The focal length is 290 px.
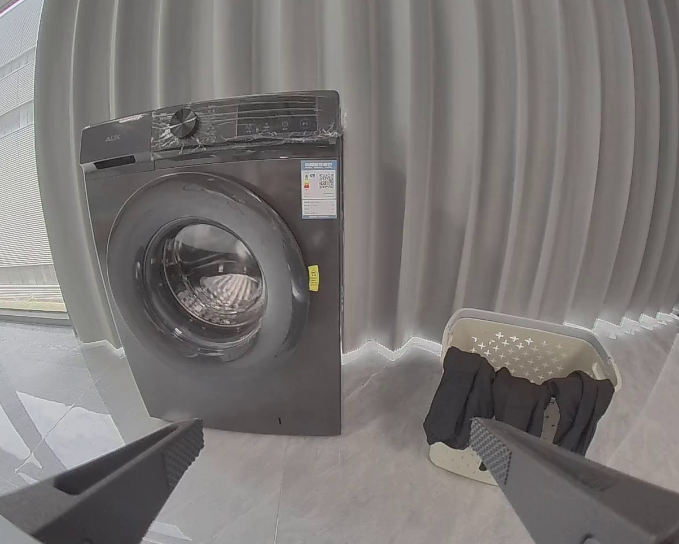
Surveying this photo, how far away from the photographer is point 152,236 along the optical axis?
1.803 ft

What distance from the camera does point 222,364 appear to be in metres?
0.623

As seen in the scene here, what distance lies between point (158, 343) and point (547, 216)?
1355 mm

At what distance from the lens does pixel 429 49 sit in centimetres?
83.7

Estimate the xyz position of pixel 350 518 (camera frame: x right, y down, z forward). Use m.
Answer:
(0.025, 0.541, 0.524)

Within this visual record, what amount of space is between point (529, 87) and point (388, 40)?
1.751 feet

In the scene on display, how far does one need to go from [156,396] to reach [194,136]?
697 mm

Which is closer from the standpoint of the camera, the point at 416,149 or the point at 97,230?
the point at 97,230

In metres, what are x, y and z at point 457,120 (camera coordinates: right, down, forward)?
(0.402, -0.515, 0.894)

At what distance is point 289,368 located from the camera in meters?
0.659

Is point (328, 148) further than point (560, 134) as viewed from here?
No

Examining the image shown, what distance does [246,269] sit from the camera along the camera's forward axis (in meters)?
0.665

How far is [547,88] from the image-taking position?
845mm

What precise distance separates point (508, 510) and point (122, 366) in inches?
54.57

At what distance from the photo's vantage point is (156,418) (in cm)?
75.0

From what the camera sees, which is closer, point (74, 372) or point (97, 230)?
point (97, 230)

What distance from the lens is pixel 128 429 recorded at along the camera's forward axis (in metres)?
0.711

